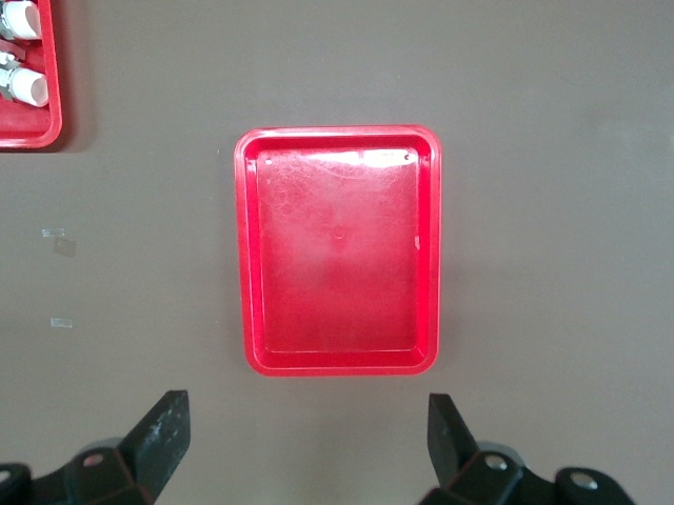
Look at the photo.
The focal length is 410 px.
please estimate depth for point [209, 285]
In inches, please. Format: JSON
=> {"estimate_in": 22.7}
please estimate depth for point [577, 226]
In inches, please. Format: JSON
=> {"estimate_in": 21.9}
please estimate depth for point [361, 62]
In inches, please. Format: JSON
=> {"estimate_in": 20.9}
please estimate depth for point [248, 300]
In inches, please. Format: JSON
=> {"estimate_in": 21.5}
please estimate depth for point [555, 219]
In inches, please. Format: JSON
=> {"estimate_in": 21.8}
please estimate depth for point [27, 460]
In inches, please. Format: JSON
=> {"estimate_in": 24.4}
